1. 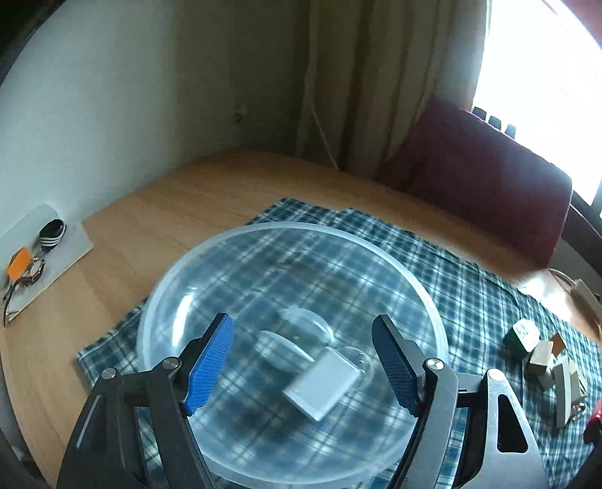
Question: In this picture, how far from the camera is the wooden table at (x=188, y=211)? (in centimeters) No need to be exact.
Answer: 30cm.

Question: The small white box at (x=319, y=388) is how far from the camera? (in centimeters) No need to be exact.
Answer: 12cm.

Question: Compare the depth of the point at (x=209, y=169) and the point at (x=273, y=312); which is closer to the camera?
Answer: The point at (x=273, y=312).

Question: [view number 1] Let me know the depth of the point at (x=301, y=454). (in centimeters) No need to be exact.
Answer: 11cm.

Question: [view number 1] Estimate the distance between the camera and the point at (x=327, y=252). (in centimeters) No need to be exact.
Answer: 26cm.

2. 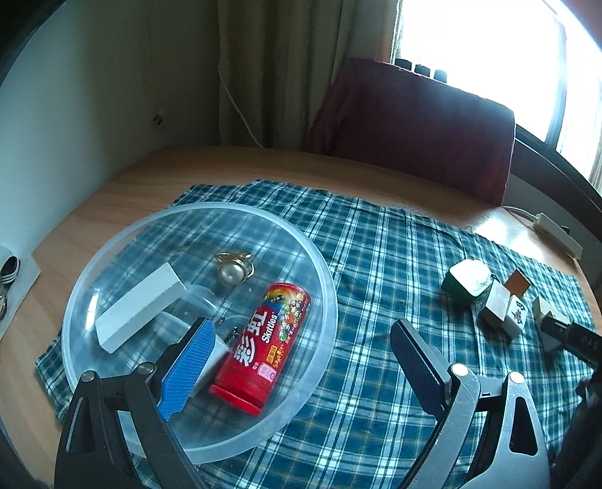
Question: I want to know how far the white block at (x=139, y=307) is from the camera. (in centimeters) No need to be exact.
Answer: 14cm.

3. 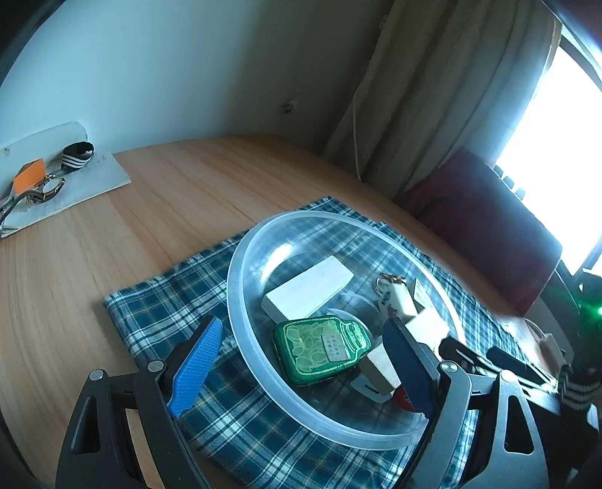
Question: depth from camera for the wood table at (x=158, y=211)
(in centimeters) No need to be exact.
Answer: 20cm.

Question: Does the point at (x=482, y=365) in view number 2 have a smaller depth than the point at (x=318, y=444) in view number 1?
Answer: No.

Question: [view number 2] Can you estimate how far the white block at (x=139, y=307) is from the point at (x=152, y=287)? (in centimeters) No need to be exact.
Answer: 2cm.

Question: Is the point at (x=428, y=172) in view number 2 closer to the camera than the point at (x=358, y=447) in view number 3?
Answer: No.

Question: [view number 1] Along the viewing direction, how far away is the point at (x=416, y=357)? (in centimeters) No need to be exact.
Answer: 8cm.

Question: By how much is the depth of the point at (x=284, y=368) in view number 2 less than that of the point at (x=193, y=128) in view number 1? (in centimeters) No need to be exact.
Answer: 27cm.

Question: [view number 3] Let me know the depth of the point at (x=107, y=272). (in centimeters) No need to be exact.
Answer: 13cm.

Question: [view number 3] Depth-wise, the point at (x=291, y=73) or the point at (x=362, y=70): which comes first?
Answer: The point at (x=291, y=73).

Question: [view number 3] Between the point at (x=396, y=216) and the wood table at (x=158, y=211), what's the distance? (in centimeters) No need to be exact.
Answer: 42cm.

